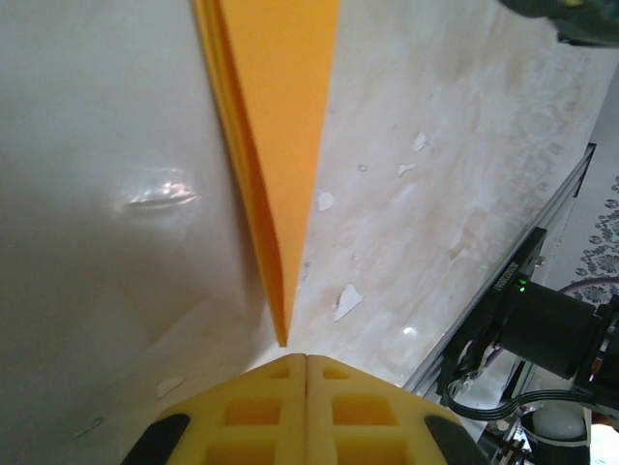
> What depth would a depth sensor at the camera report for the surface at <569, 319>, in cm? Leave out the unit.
28.1
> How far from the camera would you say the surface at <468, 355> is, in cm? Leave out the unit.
28.0
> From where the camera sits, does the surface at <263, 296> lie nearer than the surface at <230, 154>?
no
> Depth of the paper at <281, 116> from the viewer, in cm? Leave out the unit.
7.2
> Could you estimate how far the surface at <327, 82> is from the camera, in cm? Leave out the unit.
7.9
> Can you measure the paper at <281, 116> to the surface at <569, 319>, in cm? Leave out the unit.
30.4
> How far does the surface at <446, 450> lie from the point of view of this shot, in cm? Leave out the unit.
5.5
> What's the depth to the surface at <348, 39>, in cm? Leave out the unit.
8.3
